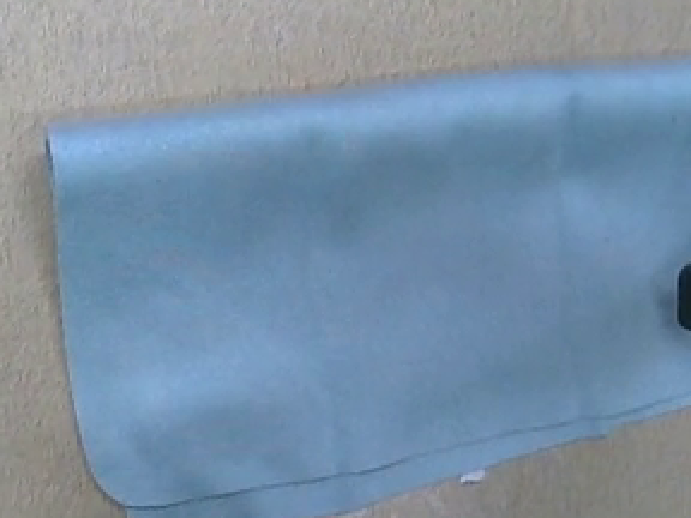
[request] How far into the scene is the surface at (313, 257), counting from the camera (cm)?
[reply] 15.4
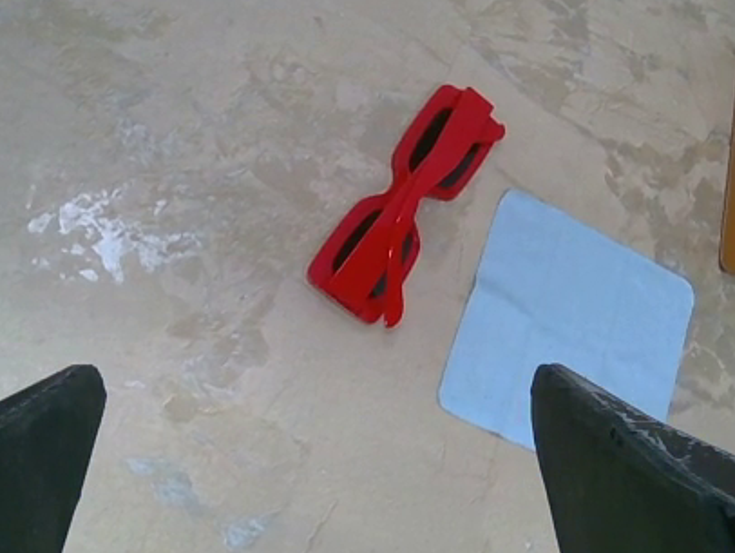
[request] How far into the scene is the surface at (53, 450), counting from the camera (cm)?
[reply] 12.1
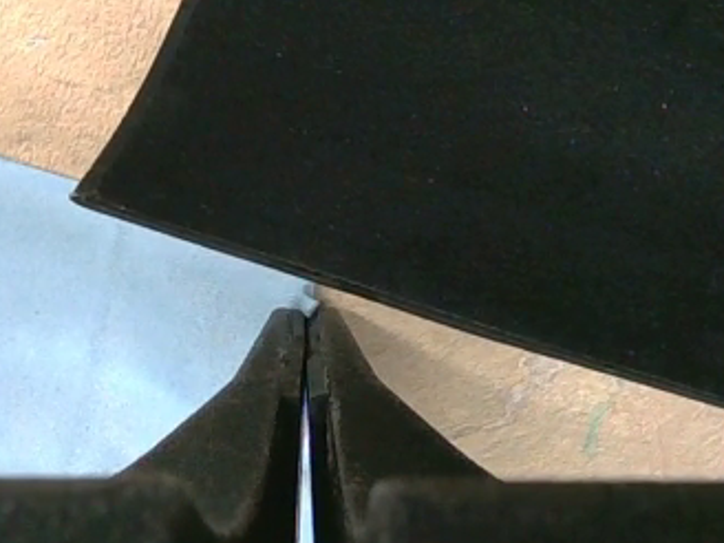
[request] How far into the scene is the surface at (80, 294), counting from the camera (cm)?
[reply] 15.4
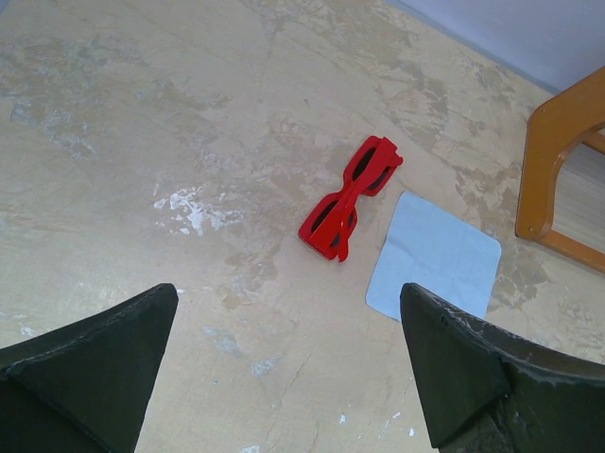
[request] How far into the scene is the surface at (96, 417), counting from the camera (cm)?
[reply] 9.0
